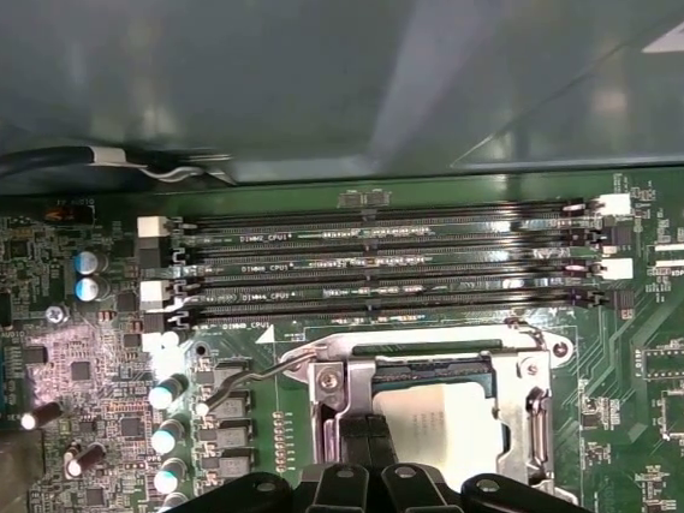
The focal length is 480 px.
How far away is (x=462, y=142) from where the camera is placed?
12.2 cm

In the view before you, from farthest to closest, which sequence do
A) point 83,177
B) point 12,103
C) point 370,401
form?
point 370,401, point 83,177, point 12,103

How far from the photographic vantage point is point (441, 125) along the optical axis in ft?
0.344

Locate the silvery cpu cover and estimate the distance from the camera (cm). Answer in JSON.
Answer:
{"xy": [529, 411], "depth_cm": 16.4}

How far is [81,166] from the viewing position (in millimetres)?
118

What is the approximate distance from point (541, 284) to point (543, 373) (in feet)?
0.100

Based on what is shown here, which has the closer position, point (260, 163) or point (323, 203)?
point (260, 163)

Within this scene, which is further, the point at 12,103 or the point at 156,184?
the point at 156,184

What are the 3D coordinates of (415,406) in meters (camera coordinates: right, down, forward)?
(0.025, 0.050, 0.160)

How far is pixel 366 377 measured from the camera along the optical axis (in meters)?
0.161

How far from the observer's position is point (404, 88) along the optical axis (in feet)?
0.261

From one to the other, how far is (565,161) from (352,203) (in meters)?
0.072

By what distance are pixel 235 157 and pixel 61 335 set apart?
0.304 feet

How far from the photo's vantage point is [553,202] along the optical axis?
6.52 inches

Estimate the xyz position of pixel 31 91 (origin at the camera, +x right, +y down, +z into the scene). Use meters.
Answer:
(-0.050, -0.027, 0.076)

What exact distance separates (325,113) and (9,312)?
0.142 m

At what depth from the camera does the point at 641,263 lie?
17.0cm

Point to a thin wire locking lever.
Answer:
[250, 374]

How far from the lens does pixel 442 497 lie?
0.099 metres
